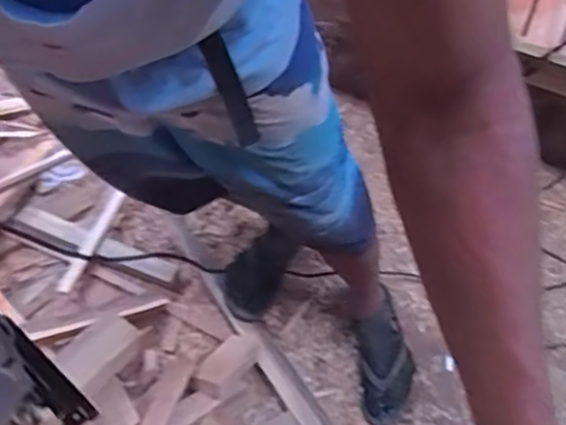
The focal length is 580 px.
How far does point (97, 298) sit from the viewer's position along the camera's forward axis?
1.26 metres

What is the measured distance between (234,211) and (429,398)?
23.06 inches

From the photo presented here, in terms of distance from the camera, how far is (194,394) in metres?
1.11

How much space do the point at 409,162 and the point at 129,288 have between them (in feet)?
3.40

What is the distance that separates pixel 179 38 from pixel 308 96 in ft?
0.97

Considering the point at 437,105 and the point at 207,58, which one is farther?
the point at 207,58

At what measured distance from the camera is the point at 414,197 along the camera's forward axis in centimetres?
32.3

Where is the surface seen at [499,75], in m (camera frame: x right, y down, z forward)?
(0.102, -0.065, 0.257)

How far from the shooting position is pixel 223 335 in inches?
48.11

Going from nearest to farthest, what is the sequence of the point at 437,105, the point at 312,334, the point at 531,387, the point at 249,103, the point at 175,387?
1. the point at 437,105
2. the point at 531,387
3. the point at 249,103
4. the point at 175,387
5. the point at 312,334

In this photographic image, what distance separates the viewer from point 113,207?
135.9 cm

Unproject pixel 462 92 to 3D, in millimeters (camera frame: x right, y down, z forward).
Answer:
(84, -56, 259)

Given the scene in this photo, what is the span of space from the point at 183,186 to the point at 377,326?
0.49m

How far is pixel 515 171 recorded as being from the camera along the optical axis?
0.28 m

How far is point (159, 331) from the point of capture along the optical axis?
121.9 centimetres

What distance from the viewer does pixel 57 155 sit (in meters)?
1.47

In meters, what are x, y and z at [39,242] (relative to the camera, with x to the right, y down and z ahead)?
(-0.480, 0.055, 1.311)

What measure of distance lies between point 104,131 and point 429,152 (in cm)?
55.3

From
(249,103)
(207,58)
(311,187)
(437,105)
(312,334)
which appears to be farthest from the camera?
(312,334)

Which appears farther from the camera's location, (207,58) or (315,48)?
(315,48)

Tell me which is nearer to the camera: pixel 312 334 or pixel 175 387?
pixel 175 387

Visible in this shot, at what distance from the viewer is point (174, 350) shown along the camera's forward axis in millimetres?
1202

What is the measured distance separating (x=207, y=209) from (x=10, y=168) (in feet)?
1.54
